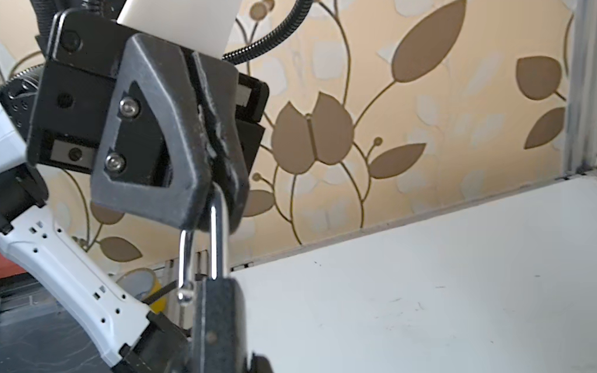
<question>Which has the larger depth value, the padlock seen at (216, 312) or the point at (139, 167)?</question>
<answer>point at (139, 167)</answer>
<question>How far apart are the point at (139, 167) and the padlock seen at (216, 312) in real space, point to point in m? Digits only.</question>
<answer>0.082</answer>
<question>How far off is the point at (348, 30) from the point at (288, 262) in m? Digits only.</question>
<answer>0.395</answer>
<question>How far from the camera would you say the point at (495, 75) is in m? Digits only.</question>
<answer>0.758</answer>
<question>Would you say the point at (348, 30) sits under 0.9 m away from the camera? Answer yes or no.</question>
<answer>Yes.</answer>
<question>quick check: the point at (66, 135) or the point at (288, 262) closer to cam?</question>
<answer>point at (66, 135)</answer>
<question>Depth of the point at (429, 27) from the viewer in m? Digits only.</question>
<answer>0.692</answer>
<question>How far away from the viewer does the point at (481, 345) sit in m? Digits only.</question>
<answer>0.569</answer>
